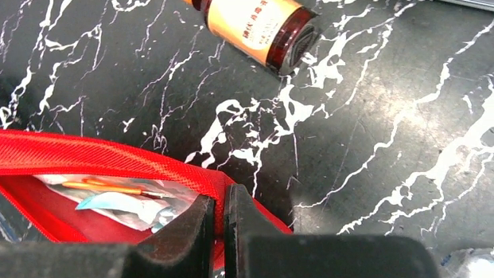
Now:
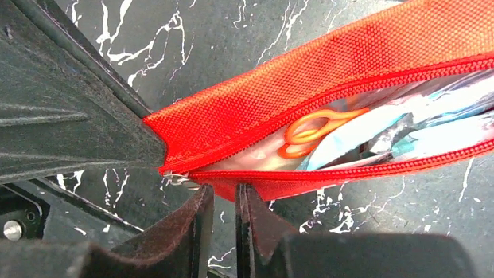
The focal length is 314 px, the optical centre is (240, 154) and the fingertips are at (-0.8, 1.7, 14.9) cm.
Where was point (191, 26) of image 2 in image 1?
[106, 40]
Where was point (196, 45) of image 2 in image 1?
[106, 57]
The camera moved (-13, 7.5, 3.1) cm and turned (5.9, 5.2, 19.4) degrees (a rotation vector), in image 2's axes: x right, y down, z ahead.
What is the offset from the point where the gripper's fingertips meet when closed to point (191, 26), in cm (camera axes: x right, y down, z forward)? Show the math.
In image 1: (106, 40)
Lens distortion: small
With the camera's turn undone = (106, 40) rotated by (-5.9, -5.2, -19.4) degrees = (49, 127)
Disparity in x = 49 - 191 = -142 px
Pixels from centre = 49 - 240 = -191 px
Depth = (focal length × move right - pixels from centre × move ahead) / disparity = (314 × (-13) - (-191) × 3.1) / (-142) = (-4082 - (-592.1)) / (-142) = -3489.9 / (-142) = 24.6 cm
Right of the camera = (x - centre x) × depth / focal length = (191 - 240) × 24.6 / 314 = -3.8 cm
Down from the camera = (y - centre y) × depth / focal length = (26 - 154) × 24.6 / 314 = -10.0 cm
From the fingertips = (right, down, depth) - fingertips = (-3.8, -10.0, 24.6) - (-0.8, 1.7, 14.9) = (-3.0, -11.7, 9.7) cm
Between the fingers? no
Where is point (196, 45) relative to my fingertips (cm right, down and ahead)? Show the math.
In image 1: (106, 57)
Lens distortion: small
With the camera's turn undone = (106, 57) rotated by (-5.9, -5.2, -19.4) degrees = (54, 143)
Disparity in x = 54 - 196 = -142 px
Pixels from centre = 54 - 240 = -186 px
Depth = (focal length × move right - pixels from centre × move ahead) / disparity = (314 × (-13) - (-186) × 3.1) / (-142) = (-4082 - (-576.6)) / (-142) = -3505.4 / (-142) = 24.7 cm
Right of the camera = (x - centre x) × depth / focal length = (196 - 240) × 24.7 / 314 = -3.5 cm
Down from the camera = (y - centre y) × depth / focal length = (45 - 154) × 24.7 / 314 = -8.6 cm
From the fingertips = (right, down, depth) - fingertips = (-3.5, -8.6, 24.7) - (-0.8, 1.7, 14.9) = (-2.7, -10.3, 9.8) cm
Between the fingers? no
